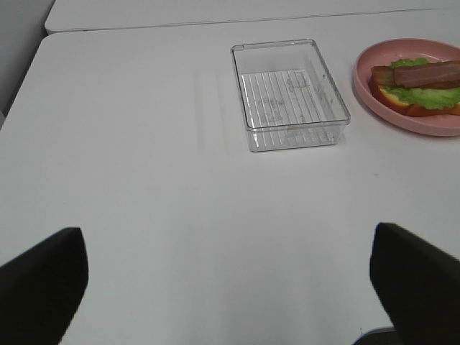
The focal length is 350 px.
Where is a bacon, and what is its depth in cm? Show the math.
Location: (417, 75)
Endpoints: (426, 64), (428, 84)
Apparent size = sqrt((428 - 426)^2 + (84 - 64)^2) = 20 px
True size ≈ 3.0 cm
Distance = focal length * true size / apparent size = 350 * 3.0 / 20 = 52.5 cm
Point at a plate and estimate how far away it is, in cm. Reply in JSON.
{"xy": [385, 52], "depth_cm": 59.8}
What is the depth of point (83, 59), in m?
0.622
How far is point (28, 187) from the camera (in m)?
0.442
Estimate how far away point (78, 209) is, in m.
0.421
